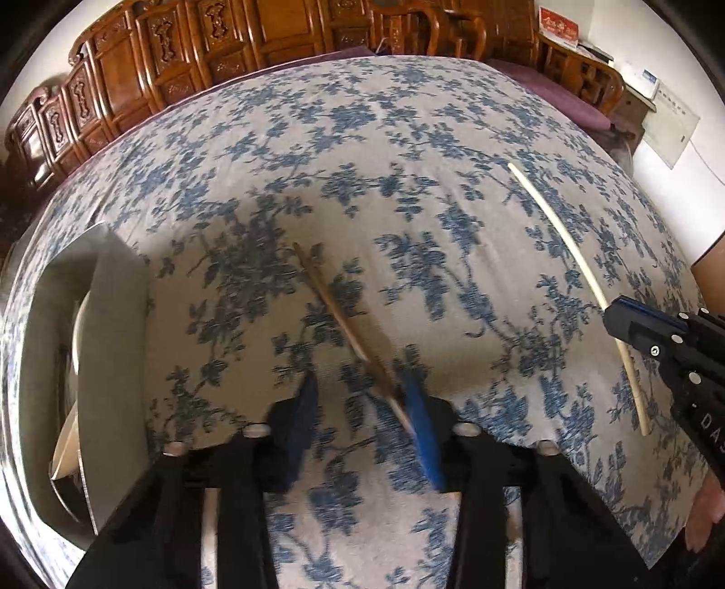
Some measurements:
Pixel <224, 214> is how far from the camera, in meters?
approximately 0.185 m
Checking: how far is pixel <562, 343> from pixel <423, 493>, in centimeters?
approximately 11.3 cm
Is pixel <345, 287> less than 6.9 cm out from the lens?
no
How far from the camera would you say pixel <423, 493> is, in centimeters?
approximately 10.5 cm
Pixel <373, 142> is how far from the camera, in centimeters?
approximately 21.4 cm
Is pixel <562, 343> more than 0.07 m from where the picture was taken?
yes
